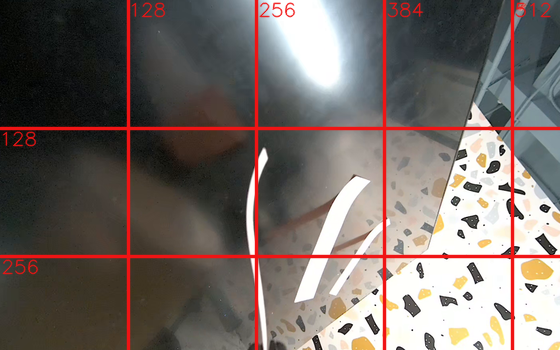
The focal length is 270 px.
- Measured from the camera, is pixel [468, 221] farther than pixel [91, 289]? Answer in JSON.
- {"value": true}
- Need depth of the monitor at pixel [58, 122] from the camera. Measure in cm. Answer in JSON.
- {"value_cm": 5.3}
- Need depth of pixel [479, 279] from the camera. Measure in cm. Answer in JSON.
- {"value_cm": 71.5}
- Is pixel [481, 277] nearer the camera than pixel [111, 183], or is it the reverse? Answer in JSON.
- {"value": "pixel [111, 183]"}
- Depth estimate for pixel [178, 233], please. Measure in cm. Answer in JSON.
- {"value_cm": 9.3}
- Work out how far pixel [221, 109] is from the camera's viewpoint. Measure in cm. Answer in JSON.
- {"value_cm": 7.2}
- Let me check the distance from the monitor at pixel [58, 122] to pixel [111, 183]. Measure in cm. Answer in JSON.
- {"value_cm": 1.9}
